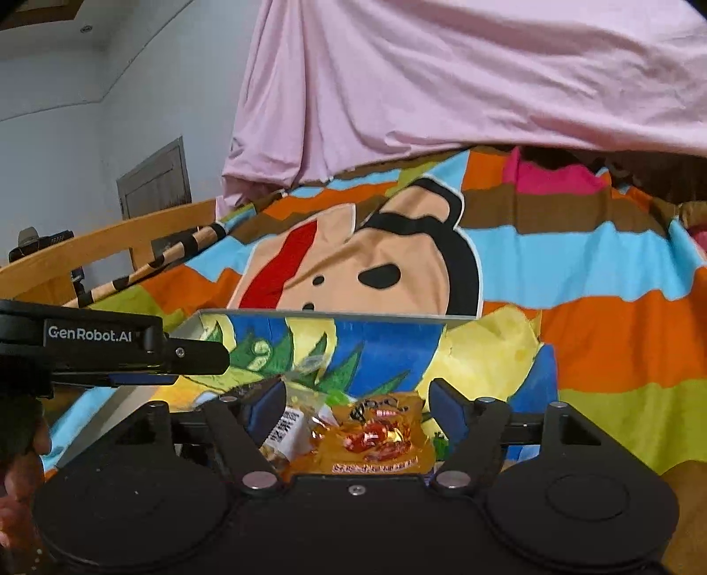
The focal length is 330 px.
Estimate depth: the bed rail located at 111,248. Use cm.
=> It's 48.6 cm away.
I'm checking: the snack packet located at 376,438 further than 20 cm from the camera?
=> No.
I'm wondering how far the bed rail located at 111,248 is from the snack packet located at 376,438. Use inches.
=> About 23.4 in apart.
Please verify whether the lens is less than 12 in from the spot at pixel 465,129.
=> No.
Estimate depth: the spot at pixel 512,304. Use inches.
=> The spot at pixel 512,304 sits about 10.7 in away.
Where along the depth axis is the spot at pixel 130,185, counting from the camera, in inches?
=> Looks like 61.4 in.
